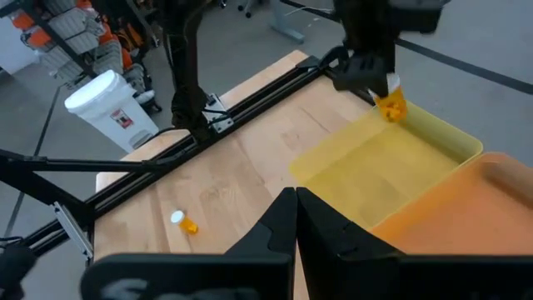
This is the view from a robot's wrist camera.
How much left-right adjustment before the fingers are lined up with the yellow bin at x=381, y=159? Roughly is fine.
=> Right 20 cm.
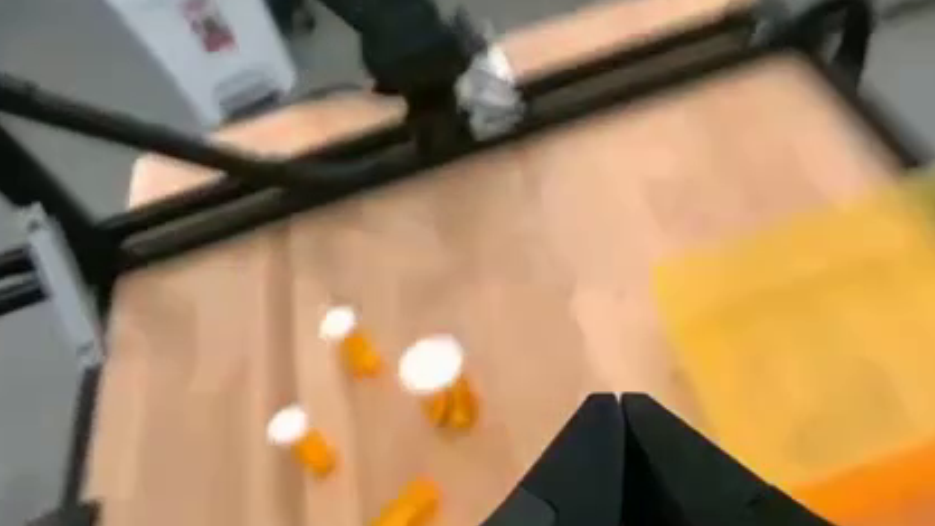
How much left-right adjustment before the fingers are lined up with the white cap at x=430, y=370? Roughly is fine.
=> Left 9 cm.
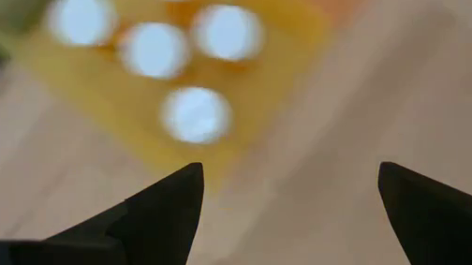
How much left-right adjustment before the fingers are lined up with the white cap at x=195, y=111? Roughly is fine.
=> Left 7 cm.
